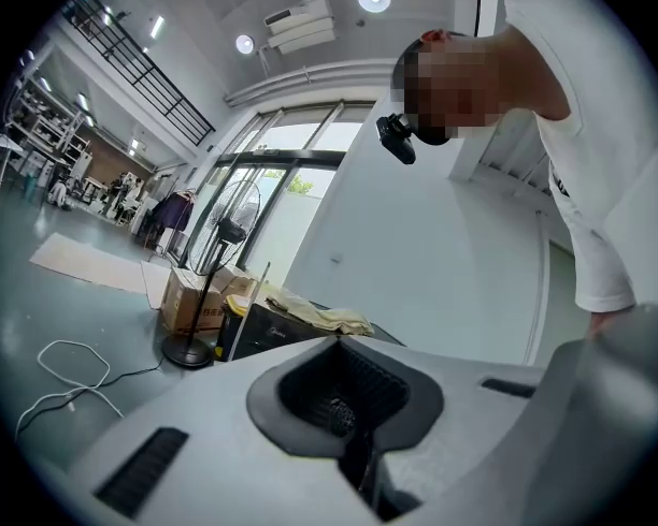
Relative to the camera, the beige cloth near (x=311, y=307) sits at a depth of 0.53 meters.
The distance from the spot at (x=283, y=183) to the beige cloth near (x=311, y=307) is 2.31 meters.
The spot at (x=315, y=185) appears at a camera distance of 2.15 meters.
